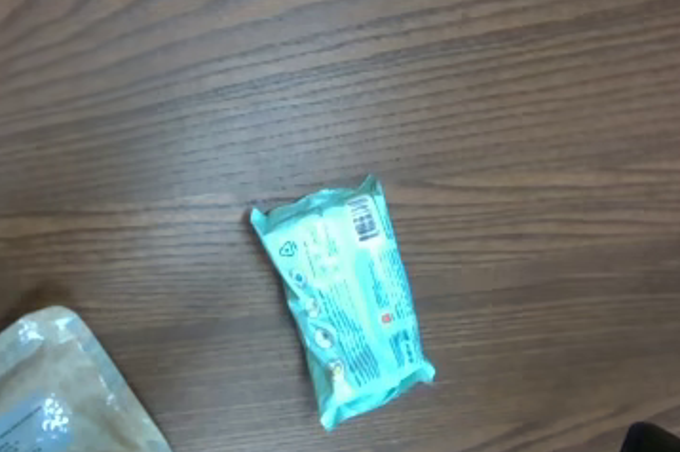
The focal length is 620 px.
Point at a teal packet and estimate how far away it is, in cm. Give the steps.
Location: (344, 299)
Endpoints: (311, 193), (386, 404)
Span in the image = sqrt((386 - 311)**2 + (404 - 193)**2) = 224 px
True span ~ 12.9 cm
Depth = focal length * true span / span in the image = 620 * 12.9 / 224 = 35.7 cm
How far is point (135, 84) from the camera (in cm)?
34.6
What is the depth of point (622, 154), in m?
0.413
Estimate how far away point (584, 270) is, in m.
0.409
